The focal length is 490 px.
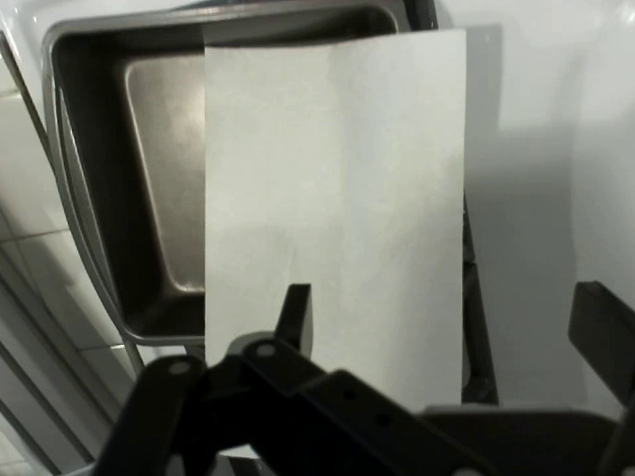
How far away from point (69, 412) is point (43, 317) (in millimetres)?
86

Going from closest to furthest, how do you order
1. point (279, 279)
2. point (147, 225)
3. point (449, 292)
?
point (449, 292), point (279, 279), point (147, 225)

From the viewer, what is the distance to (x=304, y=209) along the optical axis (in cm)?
32.7

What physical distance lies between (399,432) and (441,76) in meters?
0.232

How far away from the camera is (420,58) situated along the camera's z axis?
269 mm

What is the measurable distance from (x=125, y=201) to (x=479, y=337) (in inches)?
11.96

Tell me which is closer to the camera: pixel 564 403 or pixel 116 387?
pixel 564 403

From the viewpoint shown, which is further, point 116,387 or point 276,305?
point 116,387

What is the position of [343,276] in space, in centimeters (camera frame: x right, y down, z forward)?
(1.8, 2.6, 32.8)

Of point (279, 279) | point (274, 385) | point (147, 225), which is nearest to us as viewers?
point (274, 385)

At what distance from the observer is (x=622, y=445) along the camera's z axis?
72 mm

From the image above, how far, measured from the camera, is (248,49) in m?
0.324

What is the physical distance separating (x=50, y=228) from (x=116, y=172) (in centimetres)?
11.8

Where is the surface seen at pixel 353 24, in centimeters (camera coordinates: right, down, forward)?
(2.2, -12.7, 28.8)

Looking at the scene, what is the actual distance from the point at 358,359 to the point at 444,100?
7.09 inches

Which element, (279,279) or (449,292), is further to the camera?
(279,279)

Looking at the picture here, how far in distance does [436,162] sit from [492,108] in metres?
0.103

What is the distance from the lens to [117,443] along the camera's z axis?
8.9cm

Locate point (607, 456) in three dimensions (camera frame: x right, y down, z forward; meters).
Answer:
(0.044, 0.033, 0.071)

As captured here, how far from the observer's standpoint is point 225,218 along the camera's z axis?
33.5cm

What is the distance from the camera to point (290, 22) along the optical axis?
28.9 centimetres

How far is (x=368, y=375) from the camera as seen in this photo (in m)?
0.335

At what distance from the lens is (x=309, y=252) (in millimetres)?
331
